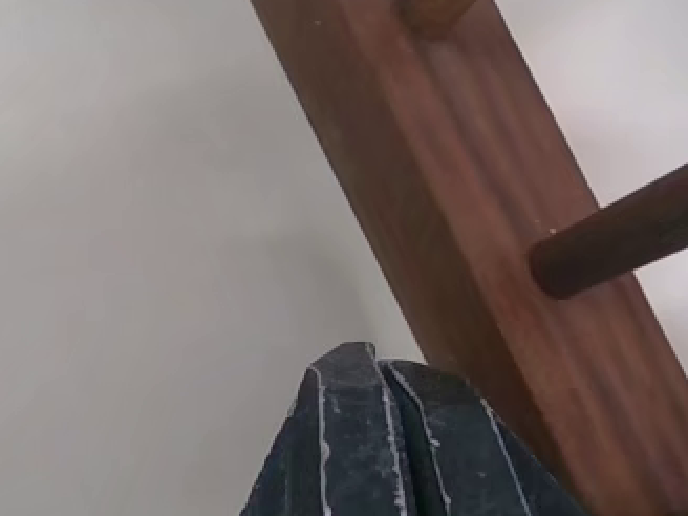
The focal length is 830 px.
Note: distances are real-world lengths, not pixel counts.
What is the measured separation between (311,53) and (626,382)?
2.42 inches

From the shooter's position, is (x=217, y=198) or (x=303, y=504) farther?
(x=217, y=198)

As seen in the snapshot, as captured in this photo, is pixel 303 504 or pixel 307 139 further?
pixel 307 139

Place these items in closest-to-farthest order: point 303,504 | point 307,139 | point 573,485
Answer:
point 303,504 → point 573,485 → point 307,139

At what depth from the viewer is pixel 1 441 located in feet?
0.321

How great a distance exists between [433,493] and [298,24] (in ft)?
0.244

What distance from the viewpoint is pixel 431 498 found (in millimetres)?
67

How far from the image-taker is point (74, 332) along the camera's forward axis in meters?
0.106

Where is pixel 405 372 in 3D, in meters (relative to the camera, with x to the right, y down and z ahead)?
(0.007, 0.012, 0.089)

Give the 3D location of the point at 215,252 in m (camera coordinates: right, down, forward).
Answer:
(-0.019, -0.001, 0.119)

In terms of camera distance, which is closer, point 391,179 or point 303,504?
point 303,504

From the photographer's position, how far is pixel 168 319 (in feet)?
0.367

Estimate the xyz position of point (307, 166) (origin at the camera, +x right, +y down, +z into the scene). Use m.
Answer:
(-0.006, -0.014, 0.130)

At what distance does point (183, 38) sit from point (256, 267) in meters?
0.039

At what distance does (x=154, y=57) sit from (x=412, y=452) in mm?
80

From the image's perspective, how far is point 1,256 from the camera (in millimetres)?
106

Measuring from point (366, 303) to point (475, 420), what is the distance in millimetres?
52

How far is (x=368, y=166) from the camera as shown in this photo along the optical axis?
0.114 m

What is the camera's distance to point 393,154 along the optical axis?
0.110 meters

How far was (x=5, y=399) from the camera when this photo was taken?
3.93 inches

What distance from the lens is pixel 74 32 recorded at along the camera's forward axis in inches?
4.85

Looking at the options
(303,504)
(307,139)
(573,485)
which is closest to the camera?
(303,504)

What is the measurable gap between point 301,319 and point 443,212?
2.8 cm
